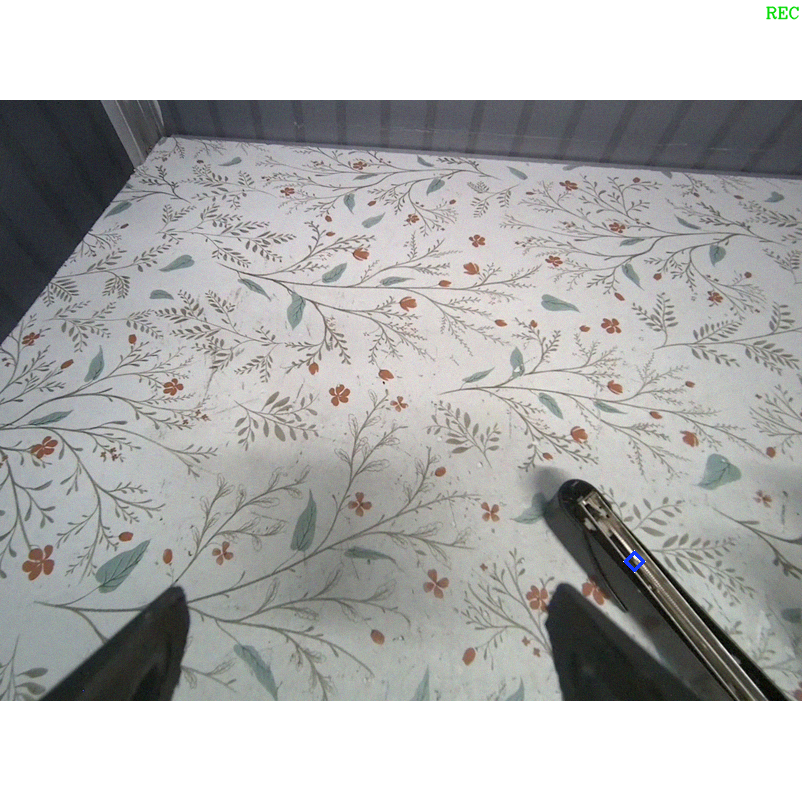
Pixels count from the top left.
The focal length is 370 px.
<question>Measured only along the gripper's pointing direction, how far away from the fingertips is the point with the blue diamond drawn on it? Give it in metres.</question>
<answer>0.073</answer>
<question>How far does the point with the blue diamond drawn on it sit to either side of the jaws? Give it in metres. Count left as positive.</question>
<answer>-0.144</answer>
